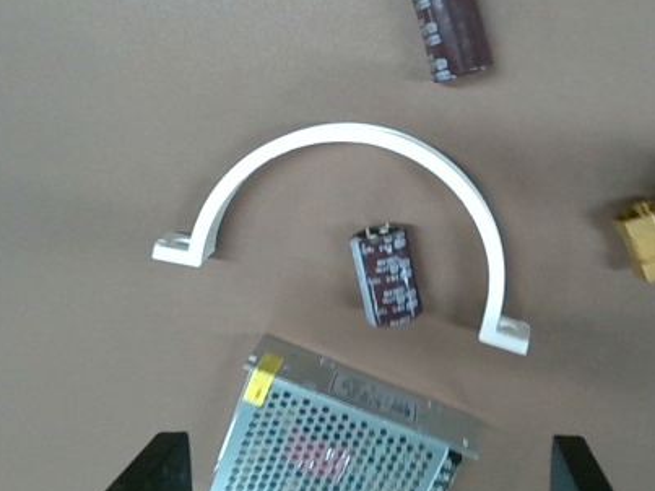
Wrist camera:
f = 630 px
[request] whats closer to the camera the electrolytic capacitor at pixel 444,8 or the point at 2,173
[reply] electrolytic capacitor at pixel 444,8
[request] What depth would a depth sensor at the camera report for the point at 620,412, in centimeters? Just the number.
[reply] 33.6
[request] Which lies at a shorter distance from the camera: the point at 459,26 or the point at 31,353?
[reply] point at 459,26
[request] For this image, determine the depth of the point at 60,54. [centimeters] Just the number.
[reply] 33.7
